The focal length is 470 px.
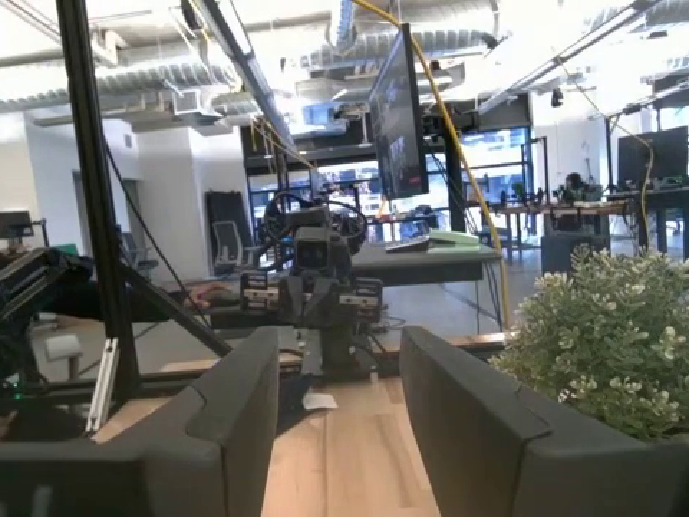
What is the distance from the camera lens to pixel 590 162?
4.97m

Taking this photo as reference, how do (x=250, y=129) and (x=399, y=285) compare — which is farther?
(x=250, y=129)

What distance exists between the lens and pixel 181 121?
16.298 ft

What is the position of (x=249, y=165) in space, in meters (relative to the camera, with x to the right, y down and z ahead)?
(-1.041, -1.000, 4.952)

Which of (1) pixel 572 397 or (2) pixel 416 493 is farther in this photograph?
(2) pixel 416 493

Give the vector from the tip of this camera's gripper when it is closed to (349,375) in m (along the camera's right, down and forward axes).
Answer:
(0.006, 0.175, 0.662)

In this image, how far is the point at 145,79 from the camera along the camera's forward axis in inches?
158.23

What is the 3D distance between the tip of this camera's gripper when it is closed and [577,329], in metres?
0.32

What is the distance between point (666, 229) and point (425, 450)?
16.096ft

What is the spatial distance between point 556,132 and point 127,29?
13.855ft

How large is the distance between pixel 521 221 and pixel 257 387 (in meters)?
5.26

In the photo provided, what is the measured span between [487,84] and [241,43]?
114.73 inches

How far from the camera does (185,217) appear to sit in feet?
16.51

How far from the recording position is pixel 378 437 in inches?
22.80

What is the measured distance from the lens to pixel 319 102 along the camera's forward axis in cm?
491.7

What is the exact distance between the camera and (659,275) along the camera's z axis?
1.198 ft

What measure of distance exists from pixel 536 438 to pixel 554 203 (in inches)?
210.86

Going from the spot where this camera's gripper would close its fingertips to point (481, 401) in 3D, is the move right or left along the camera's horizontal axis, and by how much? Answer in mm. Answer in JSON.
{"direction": "right", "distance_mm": 20}

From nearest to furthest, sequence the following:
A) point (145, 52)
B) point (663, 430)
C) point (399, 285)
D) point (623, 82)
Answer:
point (663, 430) < point (399, 285) < point (145, 52) < point (623, 82)

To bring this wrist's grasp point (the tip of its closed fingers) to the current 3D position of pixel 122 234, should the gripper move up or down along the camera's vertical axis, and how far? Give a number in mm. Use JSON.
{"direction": "up", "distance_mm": 59}

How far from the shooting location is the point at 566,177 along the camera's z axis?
4.98 m

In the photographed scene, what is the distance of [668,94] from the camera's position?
15.940ft

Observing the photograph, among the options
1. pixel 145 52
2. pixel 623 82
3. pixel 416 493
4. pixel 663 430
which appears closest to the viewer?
pixel 663 430

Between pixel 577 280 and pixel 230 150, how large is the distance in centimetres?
505.6

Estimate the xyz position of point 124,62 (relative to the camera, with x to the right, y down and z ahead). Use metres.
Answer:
(-1.907, -1.696, 3.842)

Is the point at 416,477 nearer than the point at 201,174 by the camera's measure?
Yes

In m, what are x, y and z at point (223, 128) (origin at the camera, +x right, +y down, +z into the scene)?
(-1.354, -1.441, 5.053)
